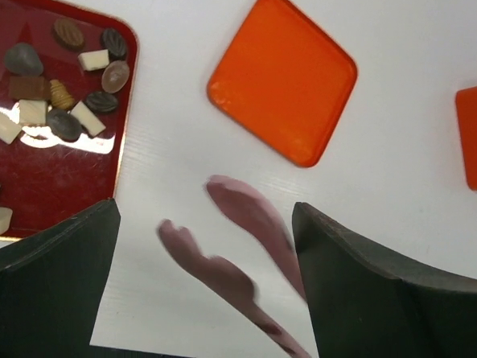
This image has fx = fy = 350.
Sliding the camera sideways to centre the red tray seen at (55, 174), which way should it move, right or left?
Left
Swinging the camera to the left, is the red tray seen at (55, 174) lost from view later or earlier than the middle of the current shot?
Later
